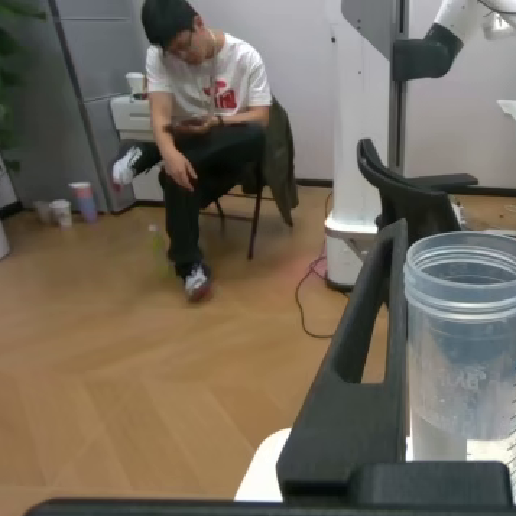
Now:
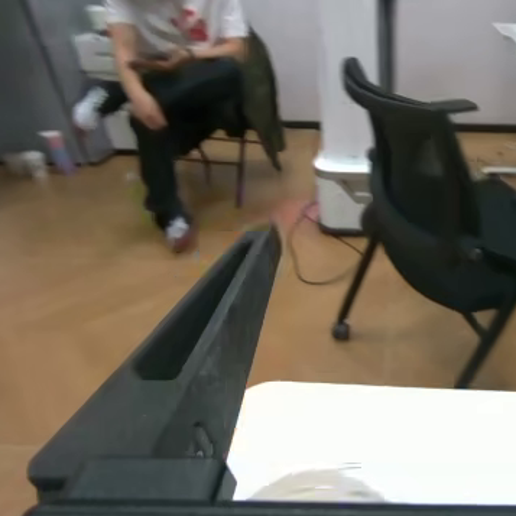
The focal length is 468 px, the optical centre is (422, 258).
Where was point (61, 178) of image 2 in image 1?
[85, 226]
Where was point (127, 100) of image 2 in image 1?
[162, 160]
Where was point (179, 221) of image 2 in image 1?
[199, 273]
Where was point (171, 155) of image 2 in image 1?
[195, 211]
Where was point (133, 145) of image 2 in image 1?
[160, 199]
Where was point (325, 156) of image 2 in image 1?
[336, 217]
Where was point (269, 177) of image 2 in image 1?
[280, 231]
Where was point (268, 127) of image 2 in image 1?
[283, 186]
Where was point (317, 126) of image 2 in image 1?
[329, 185]
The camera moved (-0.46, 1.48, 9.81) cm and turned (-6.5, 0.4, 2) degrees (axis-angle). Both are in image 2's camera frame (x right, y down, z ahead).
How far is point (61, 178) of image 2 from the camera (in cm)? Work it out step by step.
In image 1: (85, 226)
Lens distortion: too large to triangulate
Depth by eye ≈ 232.3 cm
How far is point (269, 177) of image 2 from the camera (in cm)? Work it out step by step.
In image 1: (280, 231)
Lens distortion: small
Without the rotation = (280, 231) rotated by (6.5, -0.4, -2) degrees = (273, 182)
Shift in y = 182 − 177 = 5 px, too small to triangulate
Depth by eye ≈ 238.9 cm
